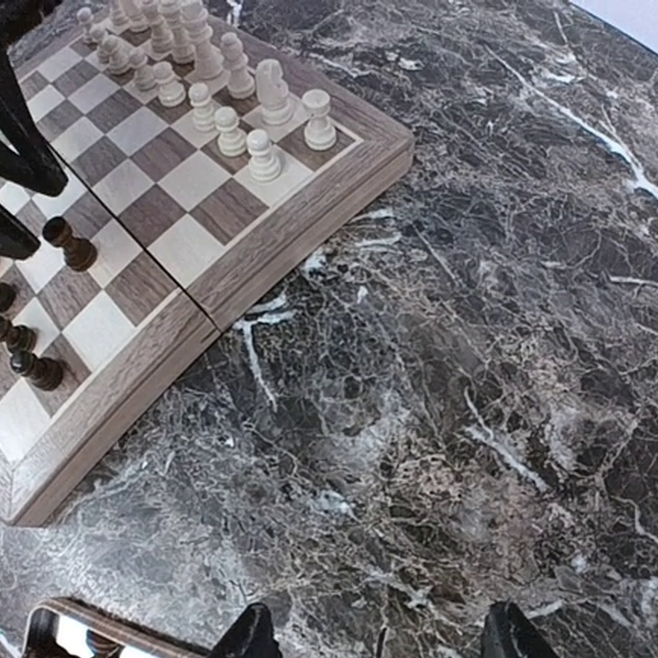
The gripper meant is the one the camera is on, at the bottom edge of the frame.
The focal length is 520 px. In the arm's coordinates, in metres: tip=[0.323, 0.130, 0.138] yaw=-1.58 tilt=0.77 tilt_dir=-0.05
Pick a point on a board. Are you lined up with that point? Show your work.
Board: at (196, 238)
Spot straight below the gripper: (371, 576)
Offset right in the picture ≈ -0.084 m
Offset up in the picture ≈ 0.153 m
Picture right, in the arm's axes = (cos(yaw), sin(yaw)) = (cos(-1.58), sin(-1.58)) = (-0.009, -1.000)
Picture up, in the arm's axes = (-sin(yaw), cos(yaw)) = (1.000, -0.009)
Move = offset right × picture right + offset up × picture up = -0.084 × (-0.009, -1.000) + 0.153 × (1.000, -0.009) = (0.154, 0.083) m
Target = tip + move = (0.323, 0.130) + (0.154, 0.083) = (0.477, 0.213) m
Distance to move = √(0.154² + 0.083²) = 0.175 m
Lined up (within 0.02 m)? 0.175 ≥ 0.02, so no
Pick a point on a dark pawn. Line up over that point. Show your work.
Dark pawn: at (56, 231)
Spot straight below the gripper: (371, 576)
Offset right in the picture ≈ -0.146 m
Offset up in the picture ≈ 0.145 m
Picture right, in the arm's axes = (cos(yaw), sin(yaw)) = (cos(-1.58), sin(-1.58)) = (-0.009, -1.000)
Picture up, in the arm's axes = (-sin(yaw), cos(yaw)) = (1.000, -0.009)
Move = offset right × picture right + offset up × picture up = -0.146 × (-0.009, -1.000) + 0.145 × (1.000, -0.009) = (0.146, 0.145) m
Target = tip + move = (0.323, 0.130) + (0.146, 0.145) = (0.469, 0.275) m
Distance to move = √(0.146² + 0.145²) = 0.206 m
Lined up before the move (within 0.02 m)? 0.206 ≥ 0.02, so no
